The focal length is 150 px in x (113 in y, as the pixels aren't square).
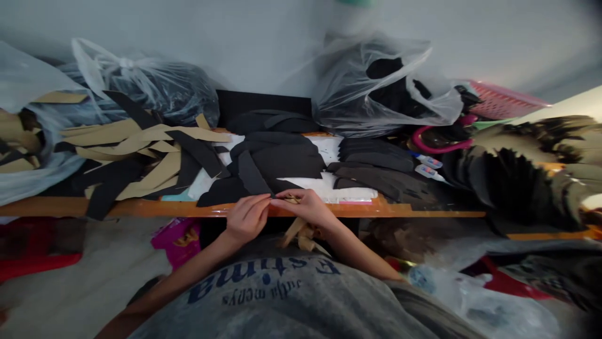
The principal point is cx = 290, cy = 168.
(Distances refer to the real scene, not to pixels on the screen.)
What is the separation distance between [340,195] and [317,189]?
0.068 meters

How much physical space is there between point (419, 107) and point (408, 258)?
102.2cm

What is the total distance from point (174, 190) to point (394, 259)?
1.050m

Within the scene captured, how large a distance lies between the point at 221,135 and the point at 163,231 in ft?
2.676

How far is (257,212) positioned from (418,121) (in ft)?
1.439

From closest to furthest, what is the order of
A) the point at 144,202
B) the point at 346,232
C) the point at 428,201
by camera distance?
the point at 346,232 < the point at 144,202 < the point at 428,201

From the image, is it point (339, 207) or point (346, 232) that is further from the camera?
point (339, 207)

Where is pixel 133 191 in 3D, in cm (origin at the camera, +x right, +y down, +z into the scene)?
(-36.7, 7.2, 34.7)

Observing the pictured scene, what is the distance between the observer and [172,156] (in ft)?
1.255

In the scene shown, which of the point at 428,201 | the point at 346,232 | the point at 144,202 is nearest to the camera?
the point at 346,232

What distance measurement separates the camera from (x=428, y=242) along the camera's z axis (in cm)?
91.4

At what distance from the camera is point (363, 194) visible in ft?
1.387

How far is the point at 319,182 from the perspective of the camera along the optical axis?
1.392 ft

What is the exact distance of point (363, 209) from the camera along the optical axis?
1.293 ft

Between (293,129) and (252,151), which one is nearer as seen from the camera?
(252,151)

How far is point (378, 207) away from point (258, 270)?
353 millimetres

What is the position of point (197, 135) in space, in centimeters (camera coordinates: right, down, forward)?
(-25.7, -12.3, 41.1)

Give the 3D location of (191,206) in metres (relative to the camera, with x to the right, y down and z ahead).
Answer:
(-0.240, 0.123, 0.361)

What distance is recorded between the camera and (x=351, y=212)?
0.385 meters

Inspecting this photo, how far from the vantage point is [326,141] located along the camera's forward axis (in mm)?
502

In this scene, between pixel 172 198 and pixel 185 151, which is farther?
pixel 185 151

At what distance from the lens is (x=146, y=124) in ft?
1.275

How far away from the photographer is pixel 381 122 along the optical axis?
14.65 inches
